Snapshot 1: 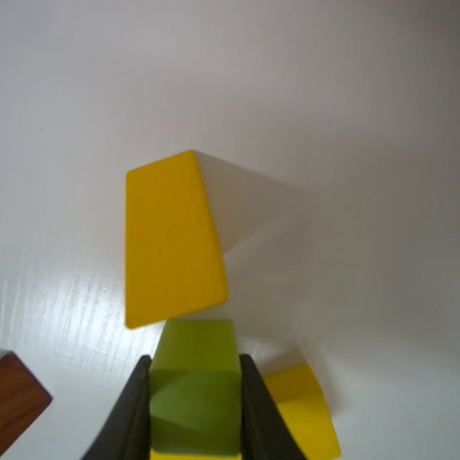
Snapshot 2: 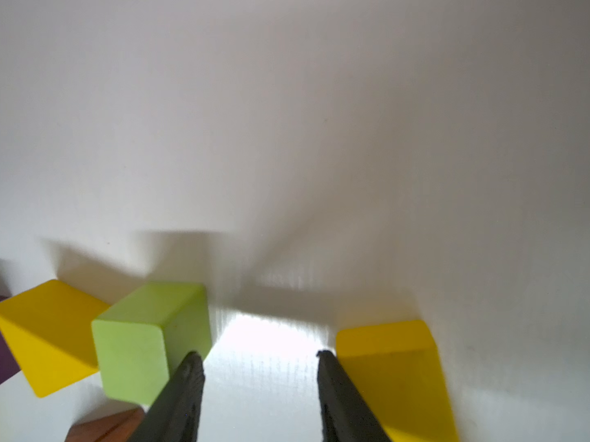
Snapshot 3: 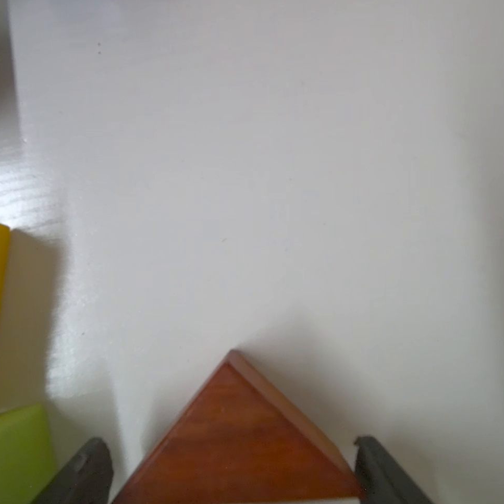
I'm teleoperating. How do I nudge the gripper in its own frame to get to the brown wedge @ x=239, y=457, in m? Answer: 0.002 metres right, 0.009 metres up, 0.006 metres back
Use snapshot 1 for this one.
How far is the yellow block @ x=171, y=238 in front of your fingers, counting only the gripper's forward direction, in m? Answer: 0.009 metres
